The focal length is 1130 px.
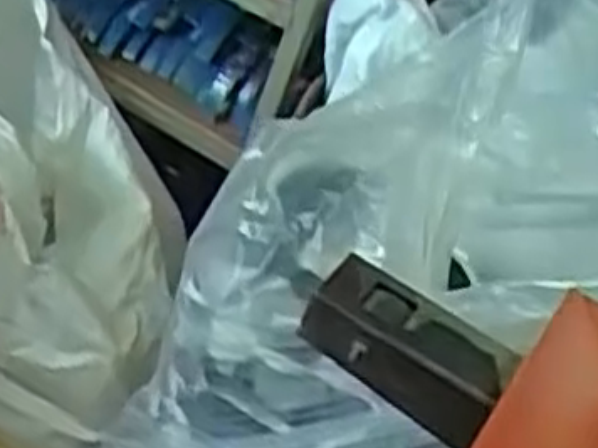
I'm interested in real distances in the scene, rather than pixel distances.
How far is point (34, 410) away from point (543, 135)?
0.94 metres

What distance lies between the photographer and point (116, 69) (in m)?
1.66

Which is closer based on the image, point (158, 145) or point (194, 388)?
point (194, 388)

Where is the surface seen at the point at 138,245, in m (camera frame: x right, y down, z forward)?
(-0.227, 0.031, 1.585)

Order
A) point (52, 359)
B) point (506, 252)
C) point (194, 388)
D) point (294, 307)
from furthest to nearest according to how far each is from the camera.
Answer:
point (52, 359) → point (506, 252) → point (194, 388) → point (294, 307)

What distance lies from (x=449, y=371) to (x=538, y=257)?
0.39 metres

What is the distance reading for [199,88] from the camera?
1.75m

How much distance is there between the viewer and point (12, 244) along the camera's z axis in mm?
1465

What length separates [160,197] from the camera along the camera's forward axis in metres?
1.78

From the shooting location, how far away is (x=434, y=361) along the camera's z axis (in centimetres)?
77.0

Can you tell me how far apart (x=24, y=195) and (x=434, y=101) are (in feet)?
2.26

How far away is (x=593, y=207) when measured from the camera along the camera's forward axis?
975 mm

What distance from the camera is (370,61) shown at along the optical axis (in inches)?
57.92

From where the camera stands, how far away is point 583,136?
3.166ft

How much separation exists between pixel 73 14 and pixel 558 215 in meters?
1.04

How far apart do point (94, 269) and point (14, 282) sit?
166 millimetres

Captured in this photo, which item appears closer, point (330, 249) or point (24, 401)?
point (330, 249)

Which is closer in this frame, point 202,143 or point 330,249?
point 330,249

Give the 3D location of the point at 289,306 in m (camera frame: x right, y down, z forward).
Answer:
(-0.008, 0.069, 0.950)

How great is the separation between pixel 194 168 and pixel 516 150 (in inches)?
30.33

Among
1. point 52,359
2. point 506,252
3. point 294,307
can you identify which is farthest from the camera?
point 52,359

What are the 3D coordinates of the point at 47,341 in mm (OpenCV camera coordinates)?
(-344, 162, 1528)

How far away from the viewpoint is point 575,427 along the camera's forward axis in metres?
0.91
